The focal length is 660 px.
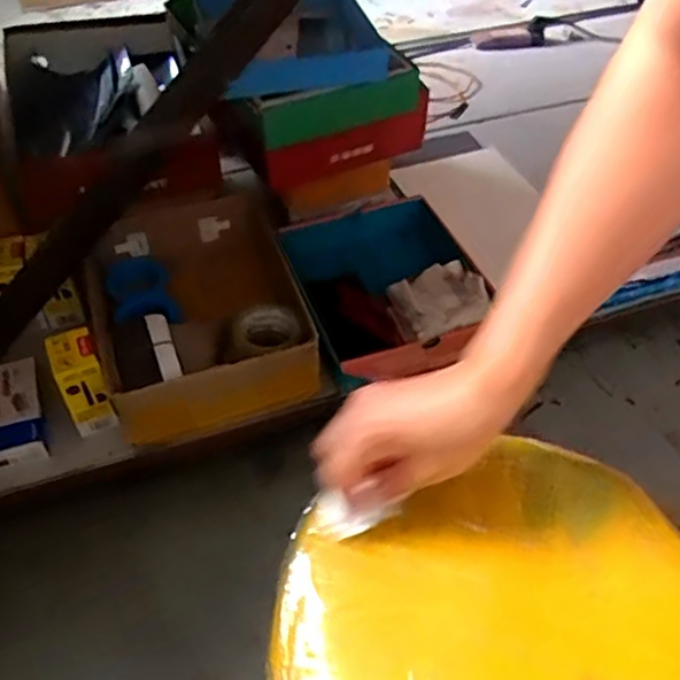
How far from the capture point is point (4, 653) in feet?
2.47

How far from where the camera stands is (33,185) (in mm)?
901

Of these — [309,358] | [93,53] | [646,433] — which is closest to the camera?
[309,358]

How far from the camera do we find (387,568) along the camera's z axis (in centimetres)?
42.3

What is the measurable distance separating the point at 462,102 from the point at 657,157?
119.4cm

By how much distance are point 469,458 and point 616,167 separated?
190mm

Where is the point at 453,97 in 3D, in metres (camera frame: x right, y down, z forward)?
(0.253, -0.543, 1.481)

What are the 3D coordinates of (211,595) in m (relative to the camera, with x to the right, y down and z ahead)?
(-0.161, 0.321, 0.833)

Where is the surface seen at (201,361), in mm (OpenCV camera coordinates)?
(-186, 29, 891)

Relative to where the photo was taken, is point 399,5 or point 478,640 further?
point 399,5

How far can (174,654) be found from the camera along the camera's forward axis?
2.604ft

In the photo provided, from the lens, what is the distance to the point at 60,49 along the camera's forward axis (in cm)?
116.3

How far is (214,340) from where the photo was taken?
36.50 inches

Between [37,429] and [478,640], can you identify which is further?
[37,429]

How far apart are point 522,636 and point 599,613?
52 millimetres

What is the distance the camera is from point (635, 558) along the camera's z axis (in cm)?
43.6

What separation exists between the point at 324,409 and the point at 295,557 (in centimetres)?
49.3

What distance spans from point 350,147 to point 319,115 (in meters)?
0.10

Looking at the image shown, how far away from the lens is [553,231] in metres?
0.39

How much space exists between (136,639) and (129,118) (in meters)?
0.73

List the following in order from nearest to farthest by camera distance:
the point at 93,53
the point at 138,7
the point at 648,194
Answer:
1. the point at 648,194
2. the point at 93,53
3. the point at 138,7

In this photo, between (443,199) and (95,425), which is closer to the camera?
(95,425)

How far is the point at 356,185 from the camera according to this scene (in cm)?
109.8
